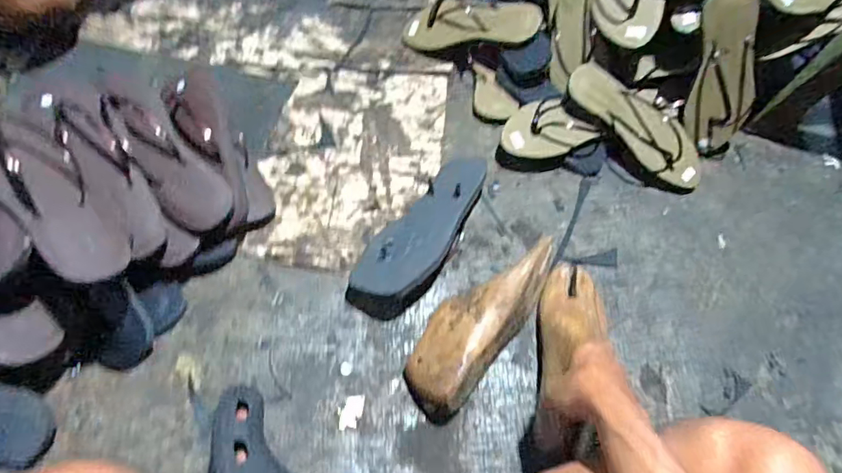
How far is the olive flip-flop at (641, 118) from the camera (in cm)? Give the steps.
Edge pixels: (578, 66), (699, 180)
Physical size ≈ 25.3 cm
Size in pixels = √((699 − 578)² + (180 − 66)²) = 166 px
Focal length ≈ 510 px
Depth = focal length × physical size / size in pixels = 510 × 25.3 / 166 = 77.7 cm
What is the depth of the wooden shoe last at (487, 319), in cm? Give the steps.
Edge pixels: (551, 236), (420, 410)
Physical size ≈ 26.1 cm
Size in pixels = √((551 − 420)² + (410 − 236)²) = 218 px
Depth = focal length × physical size / size in pixels = 510 × 26.1 / 218 = 61.1 cm
